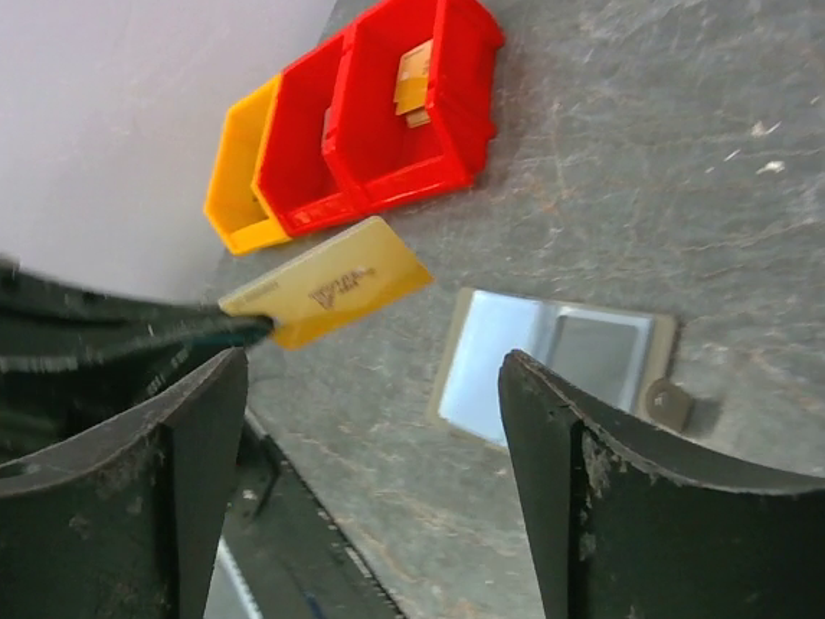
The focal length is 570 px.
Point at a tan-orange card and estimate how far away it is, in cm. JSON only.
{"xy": [360, 271], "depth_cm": 25.4}
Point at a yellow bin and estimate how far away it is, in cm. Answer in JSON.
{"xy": [242, 218], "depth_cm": 67.7}
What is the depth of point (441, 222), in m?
0.473
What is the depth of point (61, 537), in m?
0.063
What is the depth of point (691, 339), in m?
0.302
